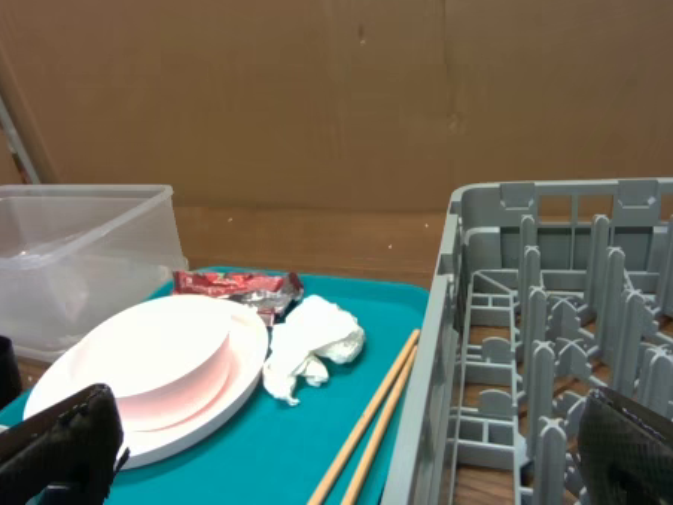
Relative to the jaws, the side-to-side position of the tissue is 2.6cm to the left.
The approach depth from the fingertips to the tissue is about 22.3cm.
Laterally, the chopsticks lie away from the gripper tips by 1.3cm to the right.
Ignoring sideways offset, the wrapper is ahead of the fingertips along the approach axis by 34.0cm.
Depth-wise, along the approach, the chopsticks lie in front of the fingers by 17.4cm.
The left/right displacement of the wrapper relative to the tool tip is 11.3cm to the left.
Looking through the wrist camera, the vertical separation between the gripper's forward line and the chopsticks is 17.8cm down.
